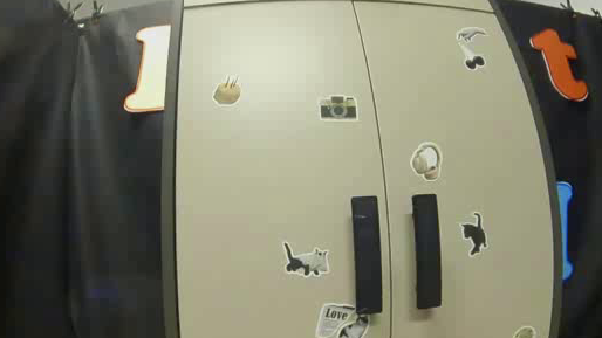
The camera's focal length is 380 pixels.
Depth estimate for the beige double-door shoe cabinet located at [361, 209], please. 38.3 cm
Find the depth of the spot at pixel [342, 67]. 46.3 cm
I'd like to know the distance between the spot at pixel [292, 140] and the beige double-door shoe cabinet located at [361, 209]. 12.2 cm
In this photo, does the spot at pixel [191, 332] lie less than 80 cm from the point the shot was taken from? Yes
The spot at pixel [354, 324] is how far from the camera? 38.9 cm
